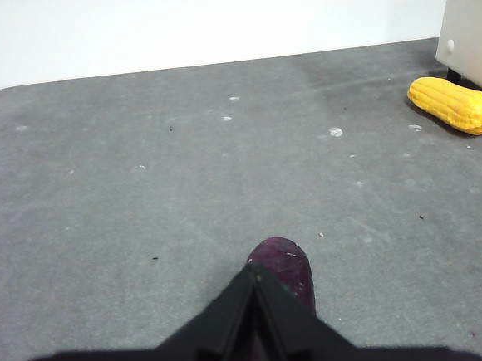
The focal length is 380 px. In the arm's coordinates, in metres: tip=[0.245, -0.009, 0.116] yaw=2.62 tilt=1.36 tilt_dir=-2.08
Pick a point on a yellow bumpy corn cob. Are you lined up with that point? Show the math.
Yellow bumpy corn cob: at (453, 103)
Where the gripper would land if lowered straight down: below the picture
Error right in the picture ≈ 0.215 m
Error up in the picture ≈ 0.320 m
Picture right, in the arm's axes = (cos(yaw), sin(yaw)) = (cos(2.62), sin(2.62)) = (-0.867, 0.498)
Picture up, in the arm's axes = (-sin(yaw), cos(yaw)) = (-0.498, -0.867)
Move = error right × picture right + error up × picture up = 0.215 × (-0.867, 0.498) + 0.320 × (-0.498, -0.867) = (-0.346, -0.170) m
New position = tip + move = (0.245, -0.009) + (-0.346, -0.170) = (-0.101, -0.179) m
Length of the move = √((-0.346)² + (-0.170)²) = 0.386 m
Lined up (within 0.02 m)? 0.386 ≥ 0.02, so no
